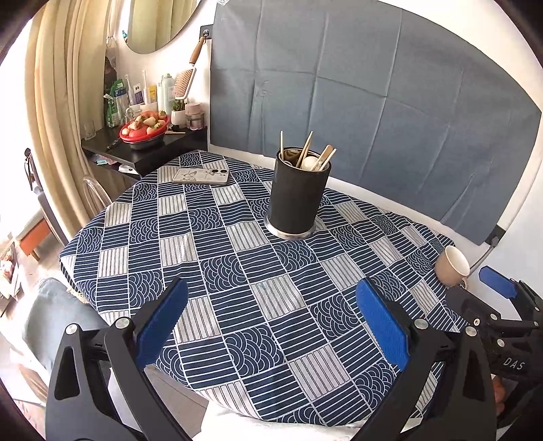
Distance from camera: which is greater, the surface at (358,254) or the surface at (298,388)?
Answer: The surface at (358,254).
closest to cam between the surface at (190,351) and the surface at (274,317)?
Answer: The surface at (190,351).
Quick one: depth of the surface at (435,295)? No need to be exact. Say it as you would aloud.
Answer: Thirty-five centimetres.
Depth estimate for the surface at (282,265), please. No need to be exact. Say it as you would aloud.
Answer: Thirty-nine centimetres.
